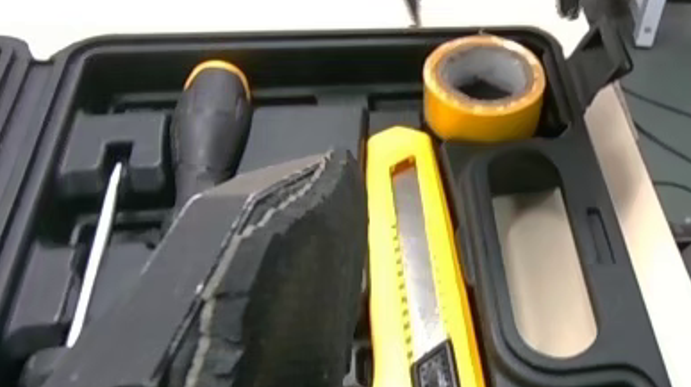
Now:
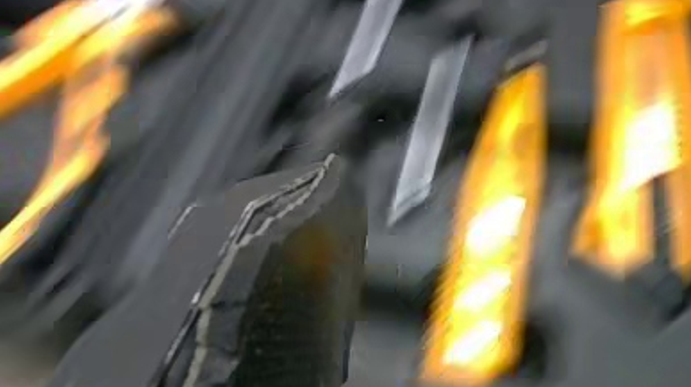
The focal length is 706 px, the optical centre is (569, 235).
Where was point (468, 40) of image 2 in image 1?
hidden
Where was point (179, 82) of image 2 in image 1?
out of view
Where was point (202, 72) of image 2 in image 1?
out of view
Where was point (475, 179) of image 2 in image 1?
out of view
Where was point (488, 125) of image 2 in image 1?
hidden
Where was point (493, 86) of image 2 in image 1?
hidden
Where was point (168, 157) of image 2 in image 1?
out of view
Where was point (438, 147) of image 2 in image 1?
out of view
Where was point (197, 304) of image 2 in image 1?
on the gripper
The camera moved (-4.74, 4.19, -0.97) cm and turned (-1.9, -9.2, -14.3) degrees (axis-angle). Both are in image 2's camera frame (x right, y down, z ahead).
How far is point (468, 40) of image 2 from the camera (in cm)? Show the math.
Same point in image 1: hidden, so can't triangulate
Estimated depth ≈ 25.5 cm
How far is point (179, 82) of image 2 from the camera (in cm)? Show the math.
Same point in image 1: out of view, so can't triangulate
Estimated depth ≈ 22.0 cm
